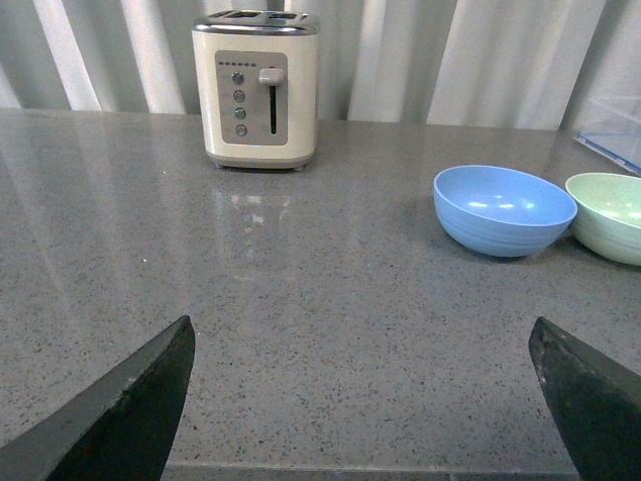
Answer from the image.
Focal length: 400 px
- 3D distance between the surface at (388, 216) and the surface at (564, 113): 59 centimeters.
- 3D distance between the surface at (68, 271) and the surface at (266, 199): 22 centimeters.
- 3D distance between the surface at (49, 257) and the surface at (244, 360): 23 centimeters.
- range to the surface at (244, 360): 28 centimeters.
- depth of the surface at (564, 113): 81 centimeters.
